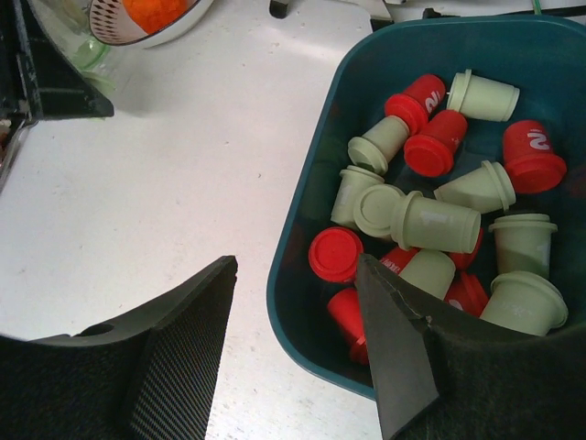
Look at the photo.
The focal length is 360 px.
Input: How much distance separates the camera from the spot at [242, 75]? Tell me briefly.
Output: The spot at [242, 75] sits about 15.1 inches away.
Input: I'm trying to figure out how much farther back the spot at [84, 142] is than the spot at [519, 112]. Any idea? Tell me briefly.
Output: by 7.0 inches
Input: Which is farther out, the spot at [80, 54] or the spot at [421, 99]? Tell me briefly.
Output: The spot at [80, 54].
Input: From this vantage point, how far off is the spot at [103, 70]? Tell me briefly.
Output: The depth is 18.8 inches.
Input: camera to the spot at [157, 344] distance pls
Tell me briefly.
Output: Depth: 2.8 inches.
Input: I need the actual distance from the spot at [421, 99] to the spot at [103, 70], not the on-screen one. Tell me briefly.
Output: I'd say 16.8 inches.
